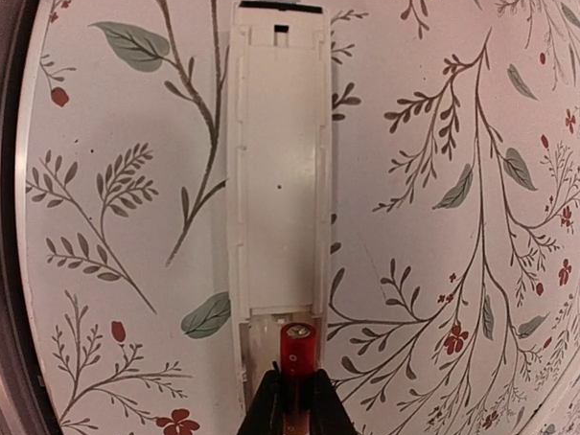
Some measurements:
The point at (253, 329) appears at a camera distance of 95 mm.
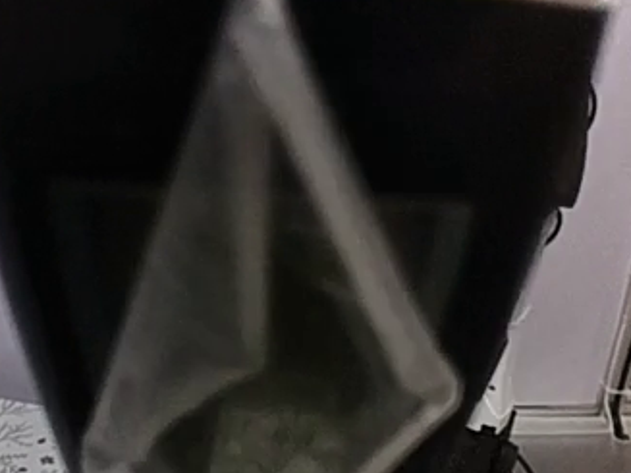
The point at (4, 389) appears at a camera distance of 836 mm.
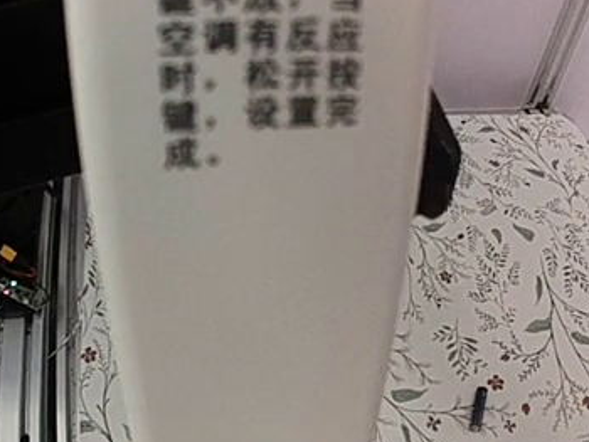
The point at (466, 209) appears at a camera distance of 661 mm.
